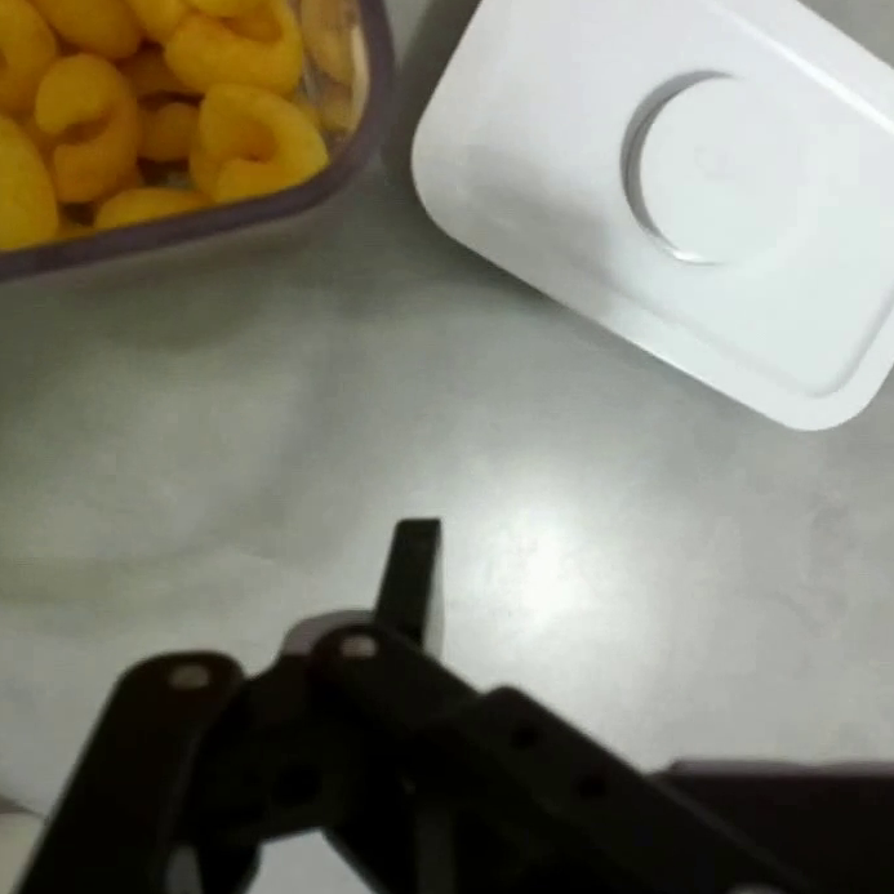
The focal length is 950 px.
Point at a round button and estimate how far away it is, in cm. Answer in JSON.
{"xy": [715, 164], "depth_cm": 30.3}
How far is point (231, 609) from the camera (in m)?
0.30
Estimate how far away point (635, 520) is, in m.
0.32
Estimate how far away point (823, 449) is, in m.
0.33
